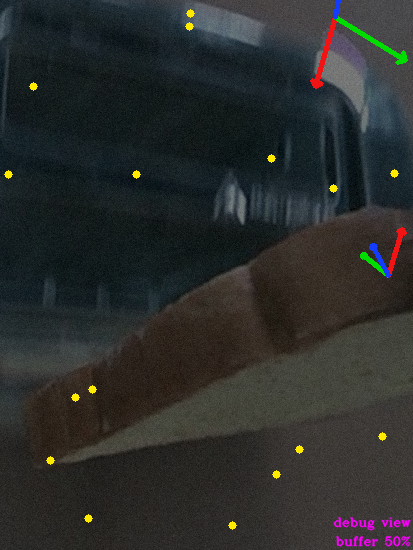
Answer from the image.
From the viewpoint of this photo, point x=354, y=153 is 349 mm away.
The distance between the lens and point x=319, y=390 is 204 mm.
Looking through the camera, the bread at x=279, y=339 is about 151 mm away.
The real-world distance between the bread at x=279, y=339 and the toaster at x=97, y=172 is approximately 152 mm.
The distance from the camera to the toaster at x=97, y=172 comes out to 286 mm.
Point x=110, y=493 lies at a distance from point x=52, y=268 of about 217 mm.
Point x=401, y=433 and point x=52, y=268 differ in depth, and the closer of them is point x=52, y=268.
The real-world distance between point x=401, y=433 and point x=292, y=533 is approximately 108 mm.
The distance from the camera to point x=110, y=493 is 452 mm.
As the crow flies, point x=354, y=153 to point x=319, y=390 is 169 mm.
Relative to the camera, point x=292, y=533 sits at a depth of 503 mm.
